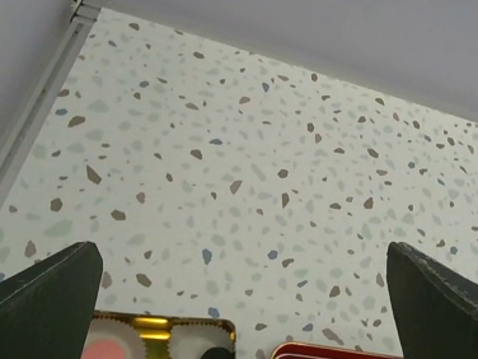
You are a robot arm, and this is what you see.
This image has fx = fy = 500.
<question>Camera's-eye view: which sideways move, right or left, would carry the gripper clear of the pink cookie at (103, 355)?</question>
<answer>Right.</answer>
<question>Say someone nudges the pink cookie straight away from the middle of the picture. Would it slide left or right?</question>
<answer>Left.</answer>
